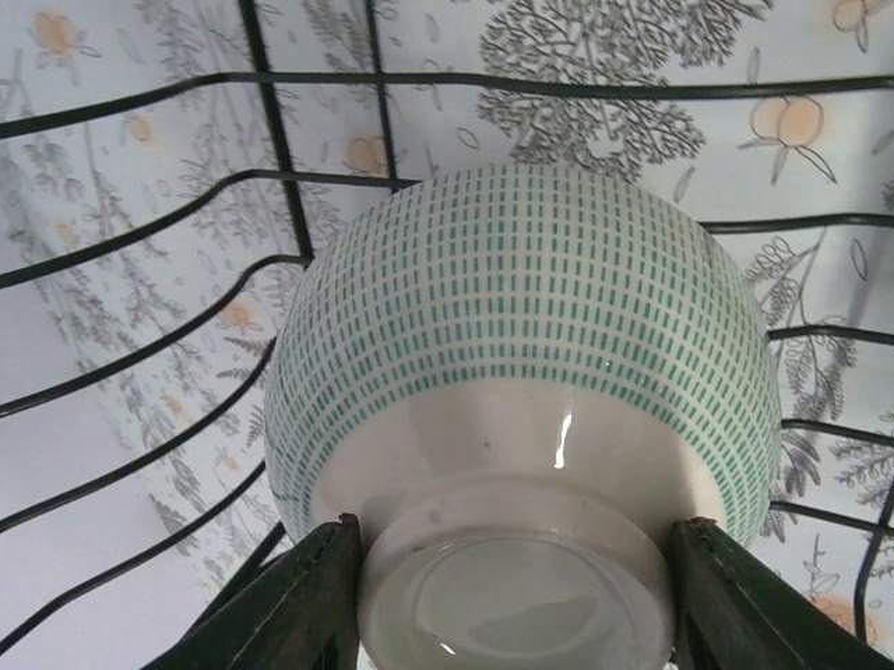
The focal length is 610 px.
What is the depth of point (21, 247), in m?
0.293
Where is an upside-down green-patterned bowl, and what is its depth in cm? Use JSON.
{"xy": [521, 335], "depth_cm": 9.0}
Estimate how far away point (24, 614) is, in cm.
32.5
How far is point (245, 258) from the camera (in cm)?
23.4
